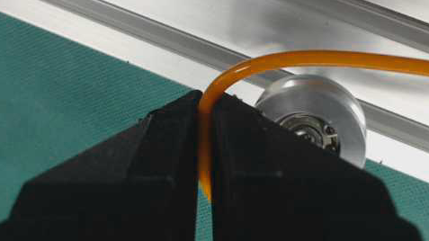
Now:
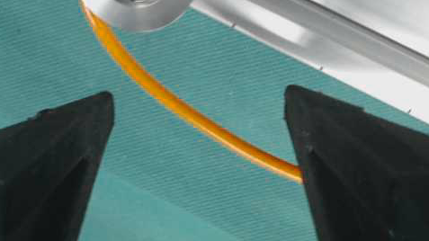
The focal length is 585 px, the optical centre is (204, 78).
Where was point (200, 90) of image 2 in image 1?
hidden
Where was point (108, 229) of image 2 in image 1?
out of view
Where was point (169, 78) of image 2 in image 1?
hidden
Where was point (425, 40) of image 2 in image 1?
out of view
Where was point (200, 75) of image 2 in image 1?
hidden
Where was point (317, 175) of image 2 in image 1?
on the gripper
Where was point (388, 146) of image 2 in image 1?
on the gripper
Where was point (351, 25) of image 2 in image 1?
out of view
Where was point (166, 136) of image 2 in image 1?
hidden
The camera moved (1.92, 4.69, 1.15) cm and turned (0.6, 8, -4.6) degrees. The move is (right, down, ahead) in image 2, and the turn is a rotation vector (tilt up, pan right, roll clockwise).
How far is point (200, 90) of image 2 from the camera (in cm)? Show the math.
Same point in image 1: hidden, so can't triangulate
Depth by eye: about 22.0 cm
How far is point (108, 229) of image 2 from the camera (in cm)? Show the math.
Same point in image 1: out of view, so can't triangulate
Depth by eye: about 25.0 cm
